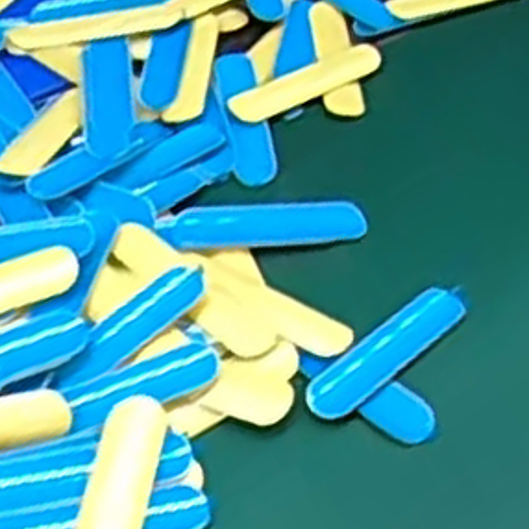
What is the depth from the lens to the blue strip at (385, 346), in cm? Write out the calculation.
Edges: (311, 412), (458, 294)
Physical size across the line of sight: about 5.7 cm
Apparent size = sqrt((458 - 311)^2 + (412 - 294)^2) = 189 px
Focal length: about 1220 px
Distance from the camera = focal length * physical size / apparent size = 1220 * 5.7 / 189 = 36.8 cm
